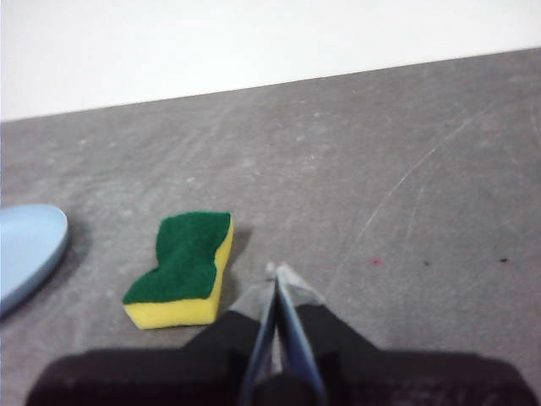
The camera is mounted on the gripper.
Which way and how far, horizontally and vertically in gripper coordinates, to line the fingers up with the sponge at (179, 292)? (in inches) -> Go 2.7 inches to the left and 3.3 inches down.
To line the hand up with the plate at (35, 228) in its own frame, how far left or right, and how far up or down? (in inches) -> Aligning the claw with the plate at (35, 228) in gripper coordinates takes 10.6 inches to the left and 4.3 inches down.
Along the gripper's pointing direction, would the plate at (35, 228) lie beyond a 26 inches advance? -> No
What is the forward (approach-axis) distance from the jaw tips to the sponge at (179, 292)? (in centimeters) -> Around 11.2 centimeters forward.
